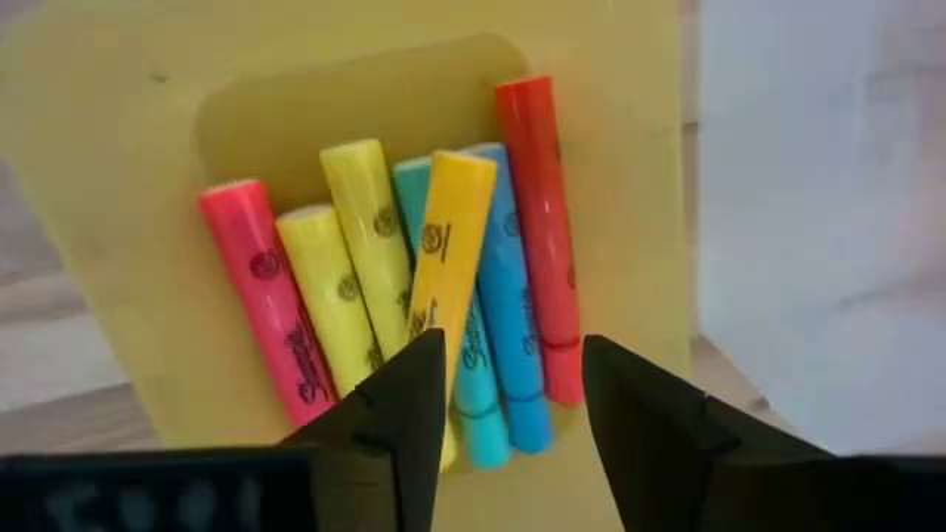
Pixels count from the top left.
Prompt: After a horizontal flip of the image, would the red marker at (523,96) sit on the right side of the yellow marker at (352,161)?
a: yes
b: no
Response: b: no

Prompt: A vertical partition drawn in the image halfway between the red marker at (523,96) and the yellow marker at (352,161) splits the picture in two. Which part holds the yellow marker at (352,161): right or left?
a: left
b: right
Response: a: left

